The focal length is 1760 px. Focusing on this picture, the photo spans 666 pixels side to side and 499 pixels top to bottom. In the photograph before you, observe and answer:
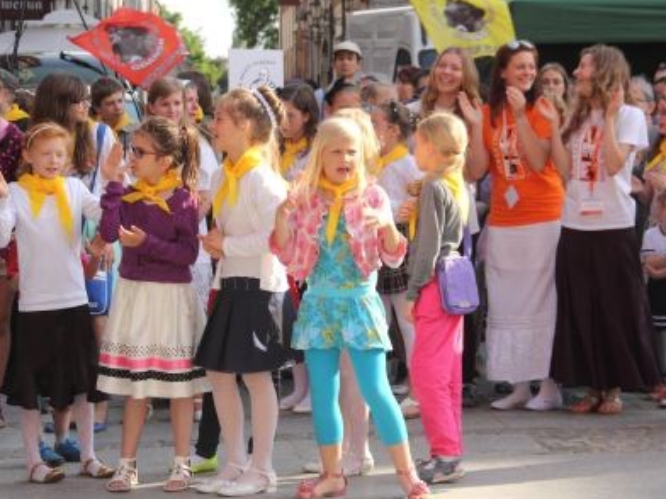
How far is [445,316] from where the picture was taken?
7.42 metres

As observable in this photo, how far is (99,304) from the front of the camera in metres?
8.60

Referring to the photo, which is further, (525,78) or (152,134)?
(525,78)

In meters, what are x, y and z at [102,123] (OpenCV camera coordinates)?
(-1.26, -0.69, 9.58)

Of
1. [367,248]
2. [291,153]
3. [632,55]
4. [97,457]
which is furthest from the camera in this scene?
[632,55]

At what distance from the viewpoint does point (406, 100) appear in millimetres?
13152

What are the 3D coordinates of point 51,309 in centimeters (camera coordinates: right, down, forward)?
(-122, 26, 759)

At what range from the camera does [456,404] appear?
758cm

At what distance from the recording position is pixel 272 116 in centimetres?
758

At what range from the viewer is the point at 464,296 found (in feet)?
24.1

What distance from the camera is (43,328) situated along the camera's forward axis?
7592mm

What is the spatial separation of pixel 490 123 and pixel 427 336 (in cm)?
251

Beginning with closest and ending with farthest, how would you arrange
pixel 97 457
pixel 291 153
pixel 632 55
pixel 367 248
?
pixel 367 248, pixel 97 457, pixel 291 153, pixel 632 55

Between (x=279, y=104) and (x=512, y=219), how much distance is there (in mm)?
2136

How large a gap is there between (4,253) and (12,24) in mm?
19195

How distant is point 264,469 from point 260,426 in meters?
0.19

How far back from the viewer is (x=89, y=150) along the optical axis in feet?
29.3

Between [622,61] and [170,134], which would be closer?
[170,134]

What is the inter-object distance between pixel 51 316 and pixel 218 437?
3.12 ft

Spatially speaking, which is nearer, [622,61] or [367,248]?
[367,248]

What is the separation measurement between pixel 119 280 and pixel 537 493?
6.46 feet

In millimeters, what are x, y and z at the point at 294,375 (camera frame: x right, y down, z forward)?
(-214, 708, 9847)

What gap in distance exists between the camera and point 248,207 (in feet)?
23.8
